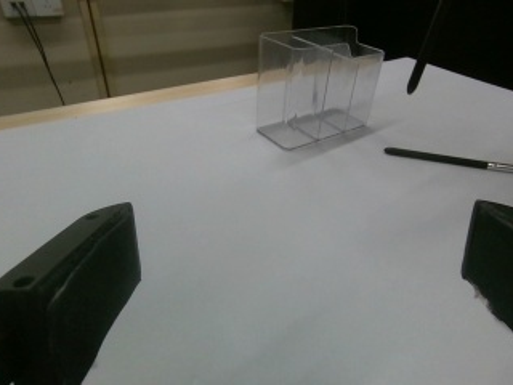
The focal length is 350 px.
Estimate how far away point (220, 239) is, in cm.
24.6
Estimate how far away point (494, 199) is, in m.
0.31
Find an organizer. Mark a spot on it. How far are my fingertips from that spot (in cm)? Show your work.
Where the fingertips would meet: pixel (296, 215), depth ≈ 11.4 cm
Organizer: pixel (319, 68), depth ≈ 31.7 cm
Ahead = object depth - fingertip depth = 31.7 - 11.4 = 20.3 cm
Right of the fingertips ≈ 3.9 cm
Down from the fingertips ≈ -12.2 cm
Straight-line distance = √(ahead² + right² + down²) = √(20.3² + 3.9² + (-12.2)²) = 24.0 cm
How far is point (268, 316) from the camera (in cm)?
19.9
